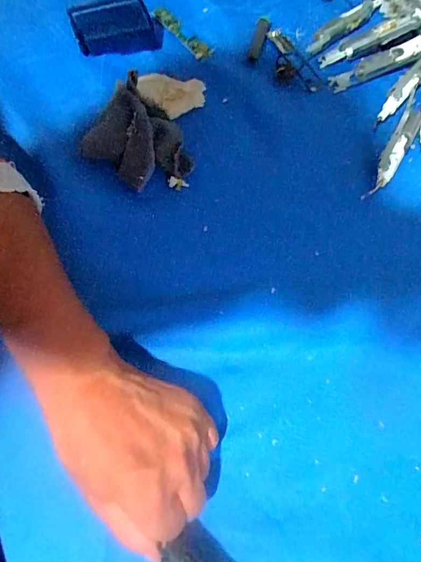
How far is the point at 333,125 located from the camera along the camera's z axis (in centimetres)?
39.5

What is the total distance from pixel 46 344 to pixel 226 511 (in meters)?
0.17

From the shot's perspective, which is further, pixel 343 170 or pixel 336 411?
pixel 343 170

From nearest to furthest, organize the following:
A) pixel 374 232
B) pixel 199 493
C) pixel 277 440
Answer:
pixel 199 493 < pixel 277 440 < pixel 374 232

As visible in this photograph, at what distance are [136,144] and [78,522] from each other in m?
0.29

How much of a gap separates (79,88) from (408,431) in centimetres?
42.6

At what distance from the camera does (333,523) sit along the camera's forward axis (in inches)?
11.17

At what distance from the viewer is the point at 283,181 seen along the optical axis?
37.7 centimetres

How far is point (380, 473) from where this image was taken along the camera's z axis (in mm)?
298

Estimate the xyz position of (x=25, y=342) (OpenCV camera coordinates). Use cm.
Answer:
(-12.0, 3.9, 27.0)

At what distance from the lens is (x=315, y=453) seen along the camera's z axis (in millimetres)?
300

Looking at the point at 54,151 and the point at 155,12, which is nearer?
the point at 54,151

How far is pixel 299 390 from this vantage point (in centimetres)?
31.5

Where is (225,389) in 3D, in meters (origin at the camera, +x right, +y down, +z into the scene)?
(0.011, 0.081, 0.313)

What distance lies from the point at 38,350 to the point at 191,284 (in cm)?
12.9

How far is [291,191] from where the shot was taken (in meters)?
0.37

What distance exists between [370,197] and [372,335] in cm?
12.3

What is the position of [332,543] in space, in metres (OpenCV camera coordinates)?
(0.080, 0.172, 0.279)

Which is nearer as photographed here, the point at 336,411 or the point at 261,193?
the point at 336,411

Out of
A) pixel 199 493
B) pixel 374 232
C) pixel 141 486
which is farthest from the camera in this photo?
pixel 374 232

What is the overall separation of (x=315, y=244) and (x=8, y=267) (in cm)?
24.4

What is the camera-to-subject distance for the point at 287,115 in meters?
0.41

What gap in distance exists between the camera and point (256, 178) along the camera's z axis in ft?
1.24
